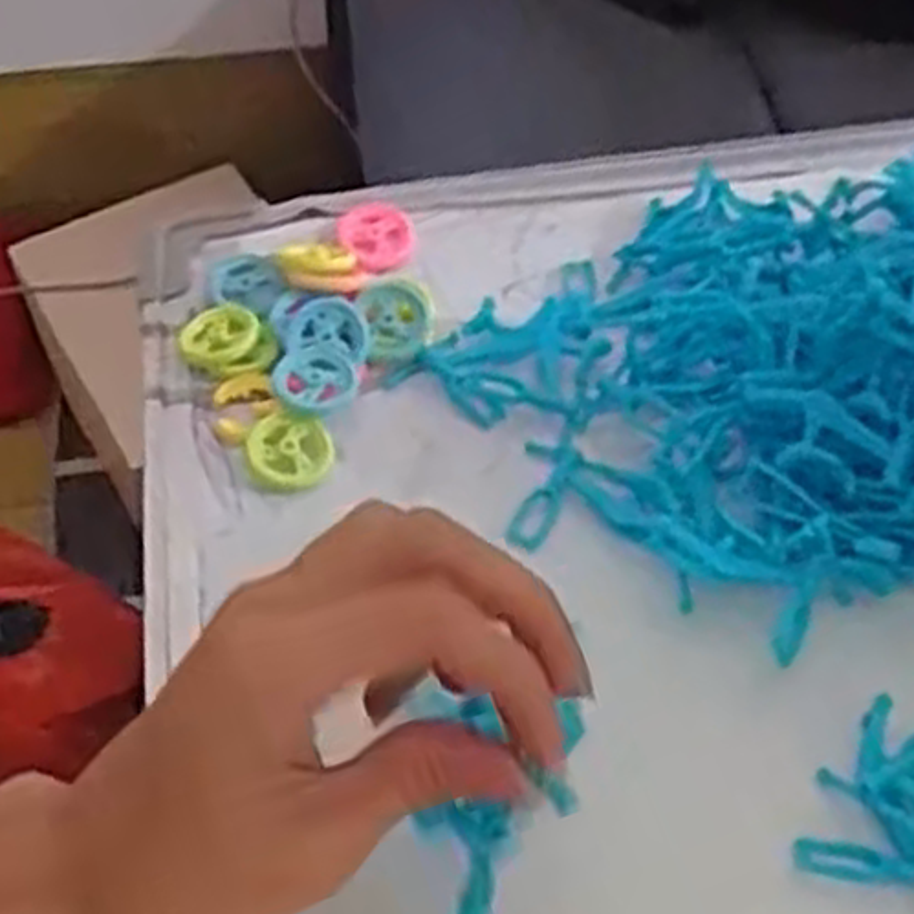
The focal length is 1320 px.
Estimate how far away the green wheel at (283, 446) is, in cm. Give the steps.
Edge pixels: (241, 453), (336, 453)
Actual size ≈ 3.2 cm
Size in the image = 336 − 241 = 95 px
Distance = focal length × actual size ÷ size in the image = 1320 × 3.2 ÷ 95 = 44.5 cm
